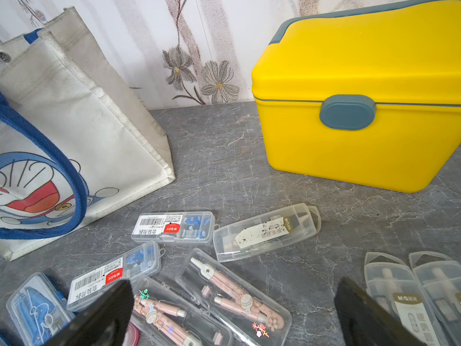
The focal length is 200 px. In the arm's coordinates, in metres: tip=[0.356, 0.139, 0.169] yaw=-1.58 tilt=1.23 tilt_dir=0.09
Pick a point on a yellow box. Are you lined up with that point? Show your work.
Yellow box: at (376, 84)
Where the gripper would land, going straight down: (271, 340)
Offset right in the image ≈ 0.127 m
Offset up in the image ≈ 0.146 m
Image right, in the arm's axes = (cos(yaw), sin(yaw)) = (cos(-1.58), sin(-1.58)) = (-0.009, -1.000)
Image up, in the arm's axes = (-sin(yaw), cos(yaw)) = (1.000, -0.009)
Move = offset right × image right + offset up × image up = 0.127 × (-0.009, -1.000) + 0.146 × (1.000, -0.009) = (0.145, -0.128) m
Target = tip + move = (0.356, 0.139) + (0.145, -0.128) = (0.501, 0.011) m
Length of the move = √(0.145² + (-0.128)²) = 0.193 m
Lined up (within 0.02 m)? 0.193 ≥ 0.02, so no
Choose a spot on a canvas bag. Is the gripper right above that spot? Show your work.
Canvas bag: at (53, 148)
Where the gripper would land, going straight down: (271, 340)
Offset right in the image ≈ -0.201 m
Offset up in the image ≈ 0.147 m
Image right, in the arm's axes = (cos(yaw), sin(yaw)) = (cos(-1.58), sin(-1.58)) = (-0.009, -1.000)
Image up, in the arm's axes = (-sin(yaw), cos(yaw)) = (1.000, -0.009)
Move = offset right × image right + offset up × image up = -0.201 × (-0.009, -1.000) + 0.147 × (1.000, -0.009) = (0.149, 0.200) m
Target = tip + move = (0.356, 0.139) + (0.149, 0.200) = (0.505, 0.339) m
Length of the move = √(0.149² + 0.200²) = 0.249 m
Lined up (within 0.02 m)? 0.249 ≥ 0.02, so no
